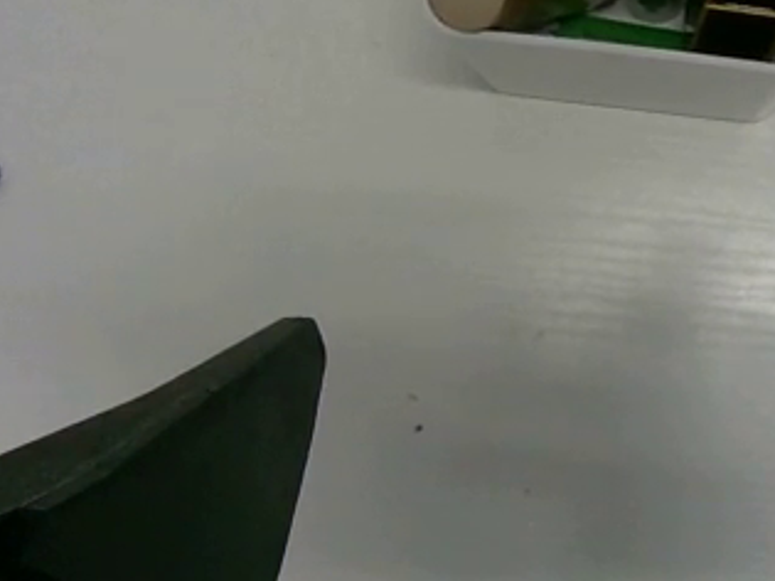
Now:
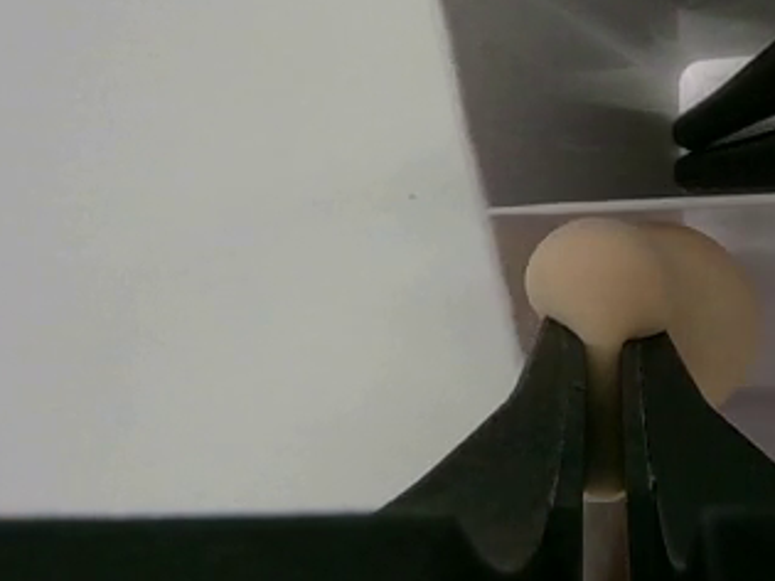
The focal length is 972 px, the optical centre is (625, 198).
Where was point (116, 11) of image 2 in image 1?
out of view
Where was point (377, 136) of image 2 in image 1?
out of view
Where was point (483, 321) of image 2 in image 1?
out of view
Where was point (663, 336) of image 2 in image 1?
on the gripper
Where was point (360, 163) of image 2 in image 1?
out of view
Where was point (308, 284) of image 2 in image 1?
out of view
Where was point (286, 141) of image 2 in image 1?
out of view
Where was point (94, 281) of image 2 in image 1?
out of view
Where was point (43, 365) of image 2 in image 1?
out of view
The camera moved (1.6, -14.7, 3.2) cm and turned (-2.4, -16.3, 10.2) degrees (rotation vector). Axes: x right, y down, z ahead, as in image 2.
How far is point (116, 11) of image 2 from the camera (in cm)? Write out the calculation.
Match in image 1: out of view, so can't triangulate
Depth ~ 33.8 cm
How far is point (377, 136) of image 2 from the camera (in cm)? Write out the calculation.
Match in image 1: out of view, so can't triangulate
Depth ~ 30.2 cm
